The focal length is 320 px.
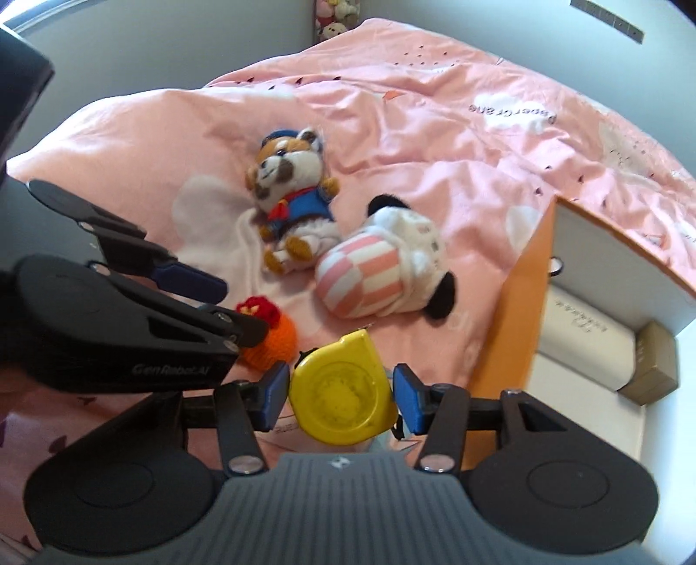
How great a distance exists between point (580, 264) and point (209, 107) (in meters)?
0.369

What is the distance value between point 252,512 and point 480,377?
0.657 ft

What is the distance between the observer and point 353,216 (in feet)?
0.977

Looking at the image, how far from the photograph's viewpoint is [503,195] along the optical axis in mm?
318

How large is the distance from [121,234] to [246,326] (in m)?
0.084

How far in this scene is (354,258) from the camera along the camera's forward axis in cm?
20.6

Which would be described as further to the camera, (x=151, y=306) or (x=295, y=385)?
(x=295, y=385)

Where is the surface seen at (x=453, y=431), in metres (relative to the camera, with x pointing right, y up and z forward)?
(0.026, -0.033, 0.069)

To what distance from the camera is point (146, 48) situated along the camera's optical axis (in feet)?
2.823

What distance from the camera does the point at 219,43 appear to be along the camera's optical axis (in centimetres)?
113.4

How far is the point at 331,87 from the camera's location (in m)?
0.406

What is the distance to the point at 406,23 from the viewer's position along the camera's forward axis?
54.47 inches

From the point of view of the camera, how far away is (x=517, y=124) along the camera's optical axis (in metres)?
0.464

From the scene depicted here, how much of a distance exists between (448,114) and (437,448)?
524mm

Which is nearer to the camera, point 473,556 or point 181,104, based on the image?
point 473,556

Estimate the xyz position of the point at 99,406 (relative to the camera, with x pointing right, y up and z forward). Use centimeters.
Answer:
(-14.5, -6.8, 14.7)

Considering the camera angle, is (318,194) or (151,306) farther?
(318,194)
